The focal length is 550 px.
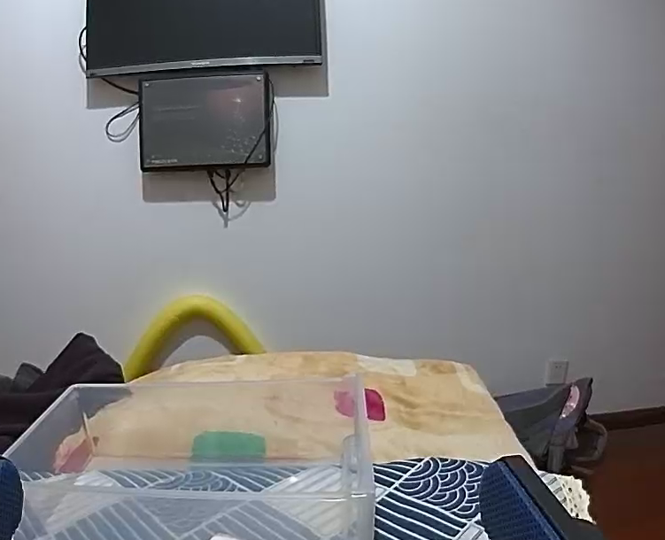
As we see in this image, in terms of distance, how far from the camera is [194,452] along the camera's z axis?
44.1 centimetres

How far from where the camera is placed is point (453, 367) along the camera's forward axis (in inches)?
41.72

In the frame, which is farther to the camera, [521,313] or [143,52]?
[521,313]

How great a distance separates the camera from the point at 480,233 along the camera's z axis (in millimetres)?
1736

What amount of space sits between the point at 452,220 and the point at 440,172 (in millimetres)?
158

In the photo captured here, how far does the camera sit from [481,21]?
1.622 metres

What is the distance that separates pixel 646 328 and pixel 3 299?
2.350 meters

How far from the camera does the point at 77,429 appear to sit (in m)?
0.423

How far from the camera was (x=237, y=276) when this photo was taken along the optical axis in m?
1.689

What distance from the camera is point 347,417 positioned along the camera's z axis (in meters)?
0.436

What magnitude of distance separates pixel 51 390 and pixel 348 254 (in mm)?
1021

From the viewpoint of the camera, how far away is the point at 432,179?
1.693 meters

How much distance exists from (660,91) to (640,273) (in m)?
0.683

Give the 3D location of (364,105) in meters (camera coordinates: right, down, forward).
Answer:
(0.107, -0.504, 1.637)

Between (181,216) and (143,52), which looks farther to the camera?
(181,216)

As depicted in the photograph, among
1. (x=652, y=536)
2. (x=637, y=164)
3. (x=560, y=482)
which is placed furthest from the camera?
(x=637, y=164)

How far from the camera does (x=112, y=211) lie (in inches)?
63.61

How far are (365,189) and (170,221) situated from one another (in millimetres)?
608

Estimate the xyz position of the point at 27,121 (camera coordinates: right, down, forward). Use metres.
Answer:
(-0.964, -0.504, 1.535)

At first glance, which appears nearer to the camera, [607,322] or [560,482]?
[560,482]

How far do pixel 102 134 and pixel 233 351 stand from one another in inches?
31.99

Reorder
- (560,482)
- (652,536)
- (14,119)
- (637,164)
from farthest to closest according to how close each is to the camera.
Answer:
(637,164) > (14,119) > (652,536) > (560,482)

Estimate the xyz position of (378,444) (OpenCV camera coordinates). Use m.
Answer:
(0.073, 0.256, 0.783)
